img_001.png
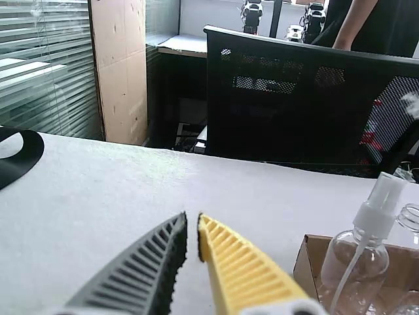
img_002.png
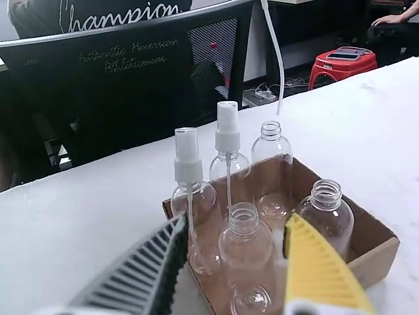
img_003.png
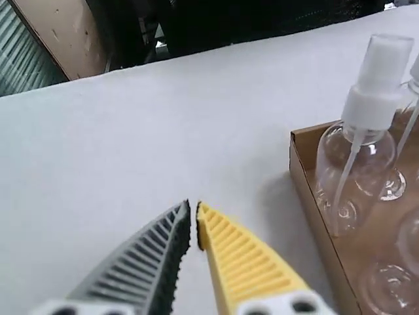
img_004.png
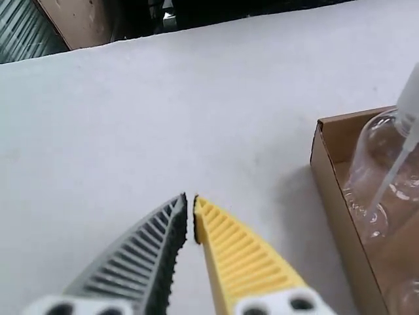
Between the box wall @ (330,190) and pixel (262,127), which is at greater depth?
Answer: pixel (262,127)
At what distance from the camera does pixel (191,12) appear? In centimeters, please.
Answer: 53.9 cm
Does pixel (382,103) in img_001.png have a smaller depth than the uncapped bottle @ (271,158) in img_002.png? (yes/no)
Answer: no
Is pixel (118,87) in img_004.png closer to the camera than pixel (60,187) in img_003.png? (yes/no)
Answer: no
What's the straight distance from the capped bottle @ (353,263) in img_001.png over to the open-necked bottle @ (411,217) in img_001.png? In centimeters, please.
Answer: 5.8 cm
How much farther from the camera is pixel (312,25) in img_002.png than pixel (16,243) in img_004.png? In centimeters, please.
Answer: 220.2 cm
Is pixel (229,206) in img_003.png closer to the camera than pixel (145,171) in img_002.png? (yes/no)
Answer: yes
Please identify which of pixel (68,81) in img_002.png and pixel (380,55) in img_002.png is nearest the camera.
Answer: pixel (68,81) in img_002.png
